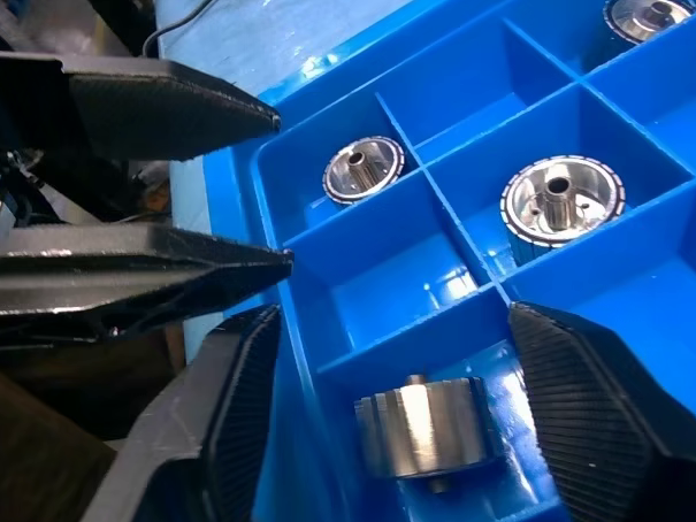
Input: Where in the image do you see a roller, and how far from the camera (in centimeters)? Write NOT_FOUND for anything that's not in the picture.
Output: (423, 429), 11.5cm
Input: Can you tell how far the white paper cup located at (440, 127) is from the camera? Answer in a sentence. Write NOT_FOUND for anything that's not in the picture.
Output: NOT_FOUND
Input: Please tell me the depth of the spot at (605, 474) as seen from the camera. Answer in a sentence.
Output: The distance from the camera to the spot at (605, 474) is 6.8cm.
